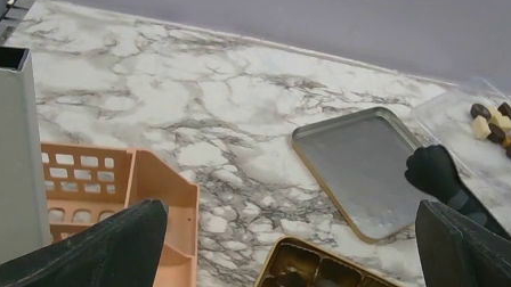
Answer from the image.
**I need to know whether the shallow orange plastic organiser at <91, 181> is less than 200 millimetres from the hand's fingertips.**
no

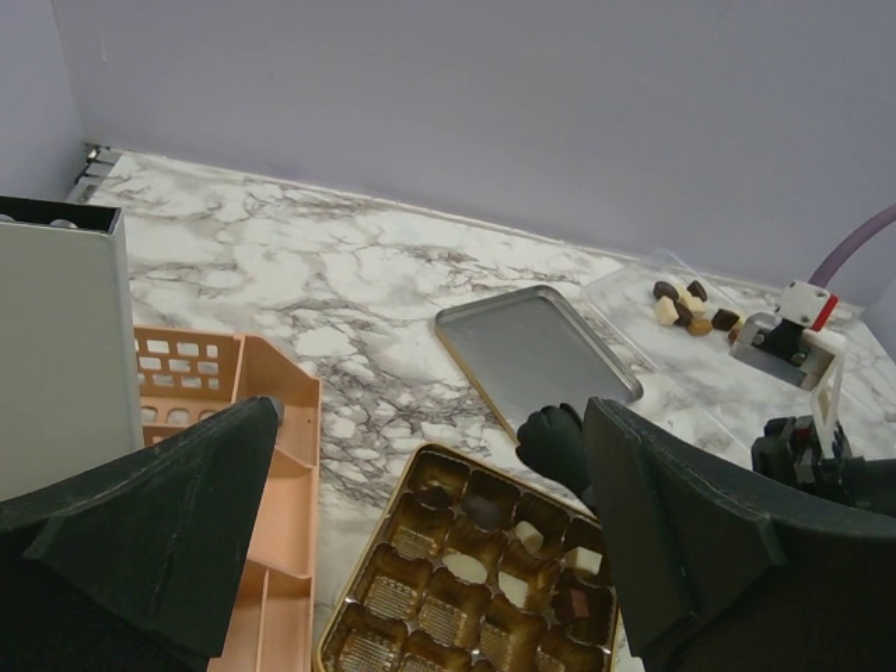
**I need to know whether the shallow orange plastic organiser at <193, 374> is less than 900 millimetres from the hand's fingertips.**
yes

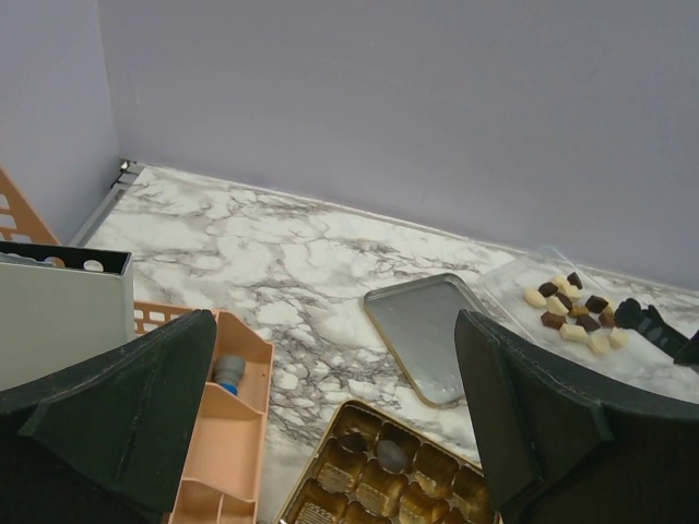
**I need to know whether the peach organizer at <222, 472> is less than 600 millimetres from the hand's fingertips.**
yes

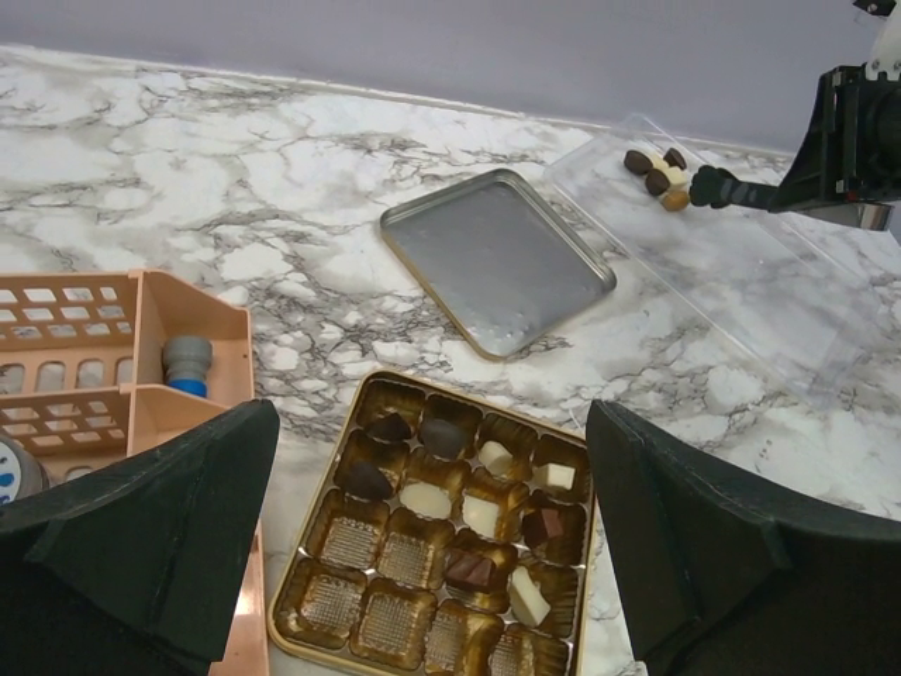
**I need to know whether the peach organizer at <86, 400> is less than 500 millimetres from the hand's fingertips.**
yes

